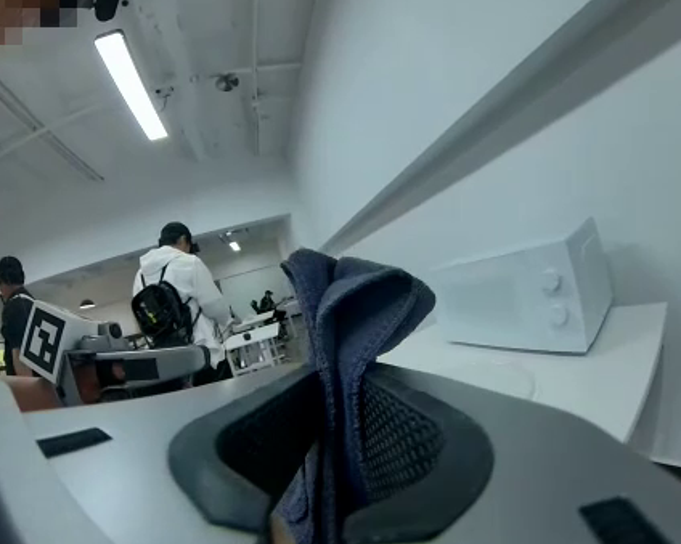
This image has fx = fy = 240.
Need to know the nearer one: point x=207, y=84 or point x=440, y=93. point x=440, y=93
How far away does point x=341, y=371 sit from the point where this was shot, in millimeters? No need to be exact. 101 mm
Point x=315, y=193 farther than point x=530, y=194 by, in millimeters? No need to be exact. 1947 mm
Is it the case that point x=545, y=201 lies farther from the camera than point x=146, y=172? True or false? false
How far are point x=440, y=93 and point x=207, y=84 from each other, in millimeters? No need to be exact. 2499 mm
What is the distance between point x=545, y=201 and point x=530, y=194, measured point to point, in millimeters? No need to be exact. 61 mm
